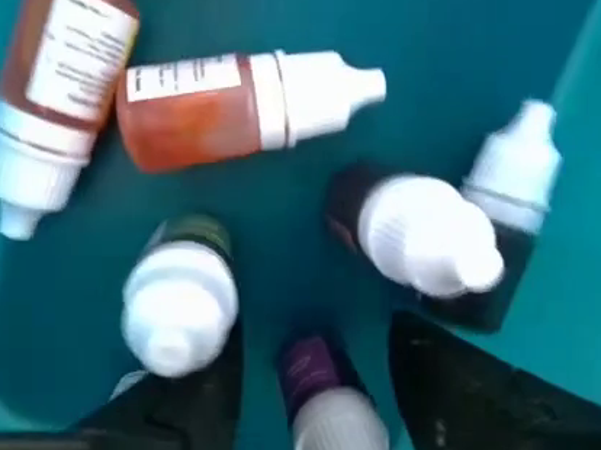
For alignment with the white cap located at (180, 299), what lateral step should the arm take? Close to 2.2 cm to the left.
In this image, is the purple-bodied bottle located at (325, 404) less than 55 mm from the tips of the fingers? Yes
